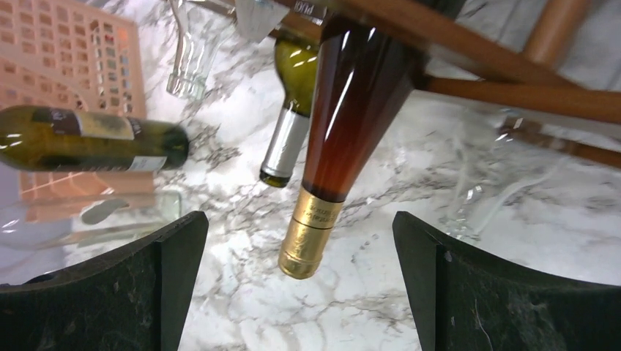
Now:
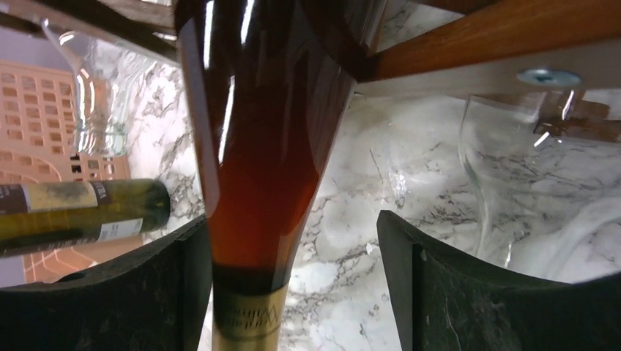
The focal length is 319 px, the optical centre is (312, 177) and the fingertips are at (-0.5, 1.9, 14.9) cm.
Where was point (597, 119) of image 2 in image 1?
[533, 131]
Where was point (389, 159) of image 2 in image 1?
[396, 137]
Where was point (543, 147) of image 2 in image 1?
[501, 144]
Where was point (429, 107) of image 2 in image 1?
[431, 105]
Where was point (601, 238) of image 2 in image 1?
[522, 203]
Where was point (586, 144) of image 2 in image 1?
[524, 145]
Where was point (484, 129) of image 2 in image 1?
[468, 127]
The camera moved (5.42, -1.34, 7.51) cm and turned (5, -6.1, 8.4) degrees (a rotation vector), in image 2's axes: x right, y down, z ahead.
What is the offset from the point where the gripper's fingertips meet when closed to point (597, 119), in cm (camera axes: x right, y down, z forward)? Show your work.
In image 1: (533, 131)
Lens distortion: too large to triangulate
Estimated depth: about 15.7 cm
Right of the camera: about 14.3 cm
Down from the camera: about -2.9 cm
Offset = (right, down, depth) - fingertips = (14.3, -2.9, 15.7) - (-0.5, 1.9, 14.9) = (14.8, -4.8, 0.8) cm
If I closed now, would that point be between the fingertips? no
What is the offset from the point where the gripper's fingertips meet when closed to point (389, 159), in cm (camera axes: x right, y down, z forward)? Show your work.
In image 1: (396, 137)
Lens distortion: small
Corrected for the turn = (396, 137) rotated by (-5, 6.1, -8.4) degrees = (427, 149)
Shift in x = 427 - 389 = 38 px
Pixels from centre = 427 - 312 = 115 px
Depth = (focal length * move right - pixels from centre * move ahead) / shift = (319 * 5.42 - 115 * 7.51) / 38 = (1728.98 - 863.65) / 38 = 865.33 / 38 = 22.8 cm
Right of the camera = (x - centre x) * depth / focal length = (389 - 312) * 22.8 / 319 = 5.5 cm
Down from the camera = (y - centre y) * depth / focal length = (159 - 177) * 22.8 / 319 = -1.3 cm
Offset = (right, down, depth) - fingertips = (5.5, -1.3, 22.8) - (-0.5, 1.9, 14.9) = (6.0, -3.2, 7.9) cm
If I closed now, would that point be between the fingertips? no
